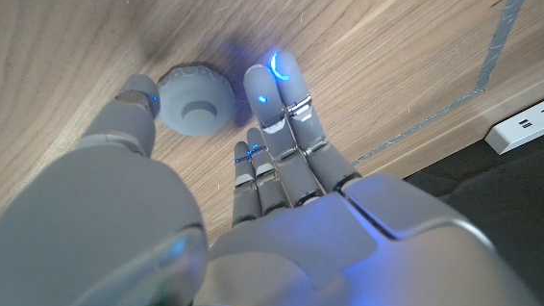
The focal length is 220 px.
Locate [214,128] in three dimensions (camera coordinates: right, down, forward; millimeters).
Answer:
(-48, -19, 181)

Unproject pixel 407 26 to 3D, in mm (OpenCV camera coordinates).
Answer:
(114, -98, 186)

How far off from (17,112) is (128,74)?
0.08 m

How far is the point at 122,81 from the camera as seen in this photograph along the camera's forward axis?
15.0 centimetres

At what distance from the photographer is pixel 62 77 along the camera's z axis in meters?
0.14

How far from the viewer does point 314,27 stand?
0.16 meters

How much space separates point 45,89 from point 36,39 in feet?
0.11

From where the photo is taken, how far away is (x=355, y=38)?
0.586 ft

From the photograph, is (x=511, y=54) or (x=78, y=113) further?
(x=511, y=54)

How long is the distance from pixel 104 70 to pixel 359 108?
243 mm

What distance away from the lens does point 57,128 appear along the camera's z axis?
0.530 ft

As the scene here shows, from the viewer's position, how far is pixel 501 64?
275 millimetres

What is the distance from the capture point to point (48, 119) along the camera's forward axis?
6.07 inches

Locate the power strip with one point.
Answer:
(539,121)

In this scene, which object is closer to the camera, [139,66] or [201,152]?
[139,66]

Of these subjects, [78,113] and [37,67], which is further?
[78,113]

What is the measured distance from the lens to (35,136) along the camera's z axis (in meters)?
0.16

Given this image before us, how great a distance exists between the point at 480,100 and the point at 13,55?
1.685ft
